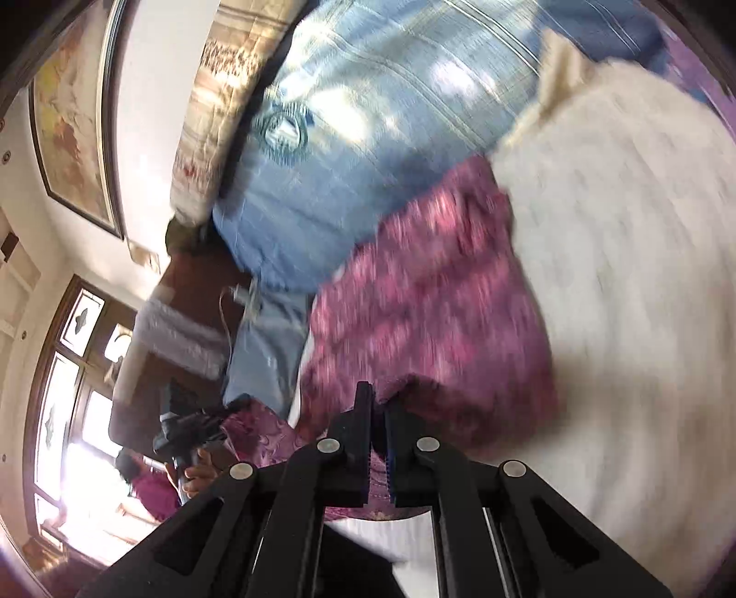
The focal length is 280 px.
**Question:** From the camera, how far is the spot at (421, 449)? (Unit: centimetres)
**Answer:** 7.3

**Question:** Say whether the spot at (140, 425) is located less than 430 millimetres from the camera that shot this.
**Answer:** No.

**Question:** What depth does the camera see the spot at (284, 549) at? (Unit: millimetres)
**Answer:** 40

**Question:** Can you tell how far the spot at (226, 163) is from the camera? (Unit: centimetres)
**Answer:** 53.3

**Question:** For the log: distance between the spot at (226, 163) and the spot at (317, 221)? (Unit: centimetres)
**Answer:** 27.9

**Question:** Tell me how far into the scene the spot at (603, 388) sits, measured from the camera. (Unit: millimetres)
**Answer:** 125

